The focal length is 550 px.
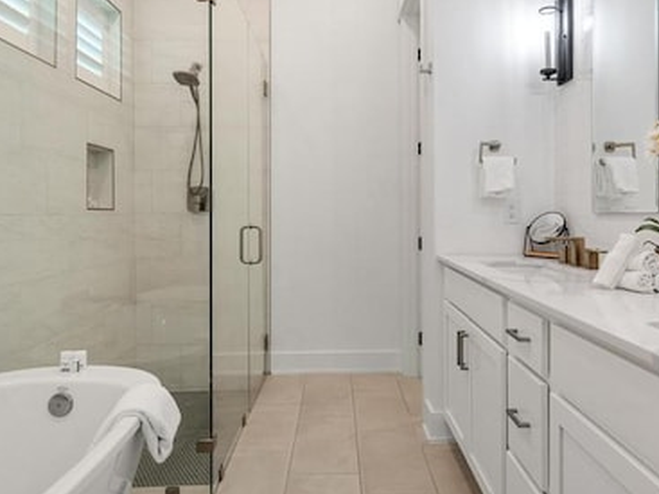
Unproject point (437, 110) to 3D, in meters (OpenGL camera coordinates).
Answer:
(0.52, 0.66, -2.61)

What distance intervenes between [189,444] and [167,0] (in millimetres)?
1891

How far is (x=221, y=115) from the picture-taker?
259 cm

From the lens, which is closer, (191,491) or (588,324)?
(588,324)

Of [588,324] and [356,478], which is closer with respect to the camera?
[588,324]

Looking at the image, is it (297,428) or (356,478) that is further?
(297,428)

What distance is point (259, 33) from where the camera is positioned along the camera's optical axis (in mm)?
3686

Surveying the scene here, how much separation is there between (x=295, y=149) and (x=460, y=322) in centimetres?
198

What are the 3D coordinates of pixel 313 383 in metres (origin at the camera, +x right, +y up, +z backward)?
(-0.10, -0.88, -3.64)

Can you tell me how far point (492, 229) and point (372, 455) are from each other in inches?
47.0

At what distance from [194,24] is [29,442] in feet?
5.60

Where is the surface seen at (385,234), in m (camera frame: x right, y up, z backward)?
(0.39, 0.09, -3.79)

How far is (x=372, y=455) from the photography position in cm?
256

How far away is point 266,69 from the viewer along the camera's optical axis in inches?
146

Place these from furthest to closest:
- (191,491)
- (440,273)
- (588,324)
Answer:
(440,273) → (191,491) → (588,324)

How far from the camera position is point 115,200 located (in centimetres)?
247

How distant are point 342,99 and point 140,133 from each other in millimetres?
1679

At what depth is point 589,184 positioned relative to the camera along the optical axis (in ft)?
7.57

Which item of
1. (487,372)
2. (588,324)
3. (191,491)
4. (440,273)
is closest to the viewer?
(588,324)

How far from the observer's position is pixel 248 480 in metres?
2.35

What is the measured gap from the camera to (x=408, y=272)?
3701 mm

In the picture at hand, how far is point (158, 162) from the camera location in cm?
242

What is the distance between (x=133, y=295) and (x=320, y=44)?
218cm
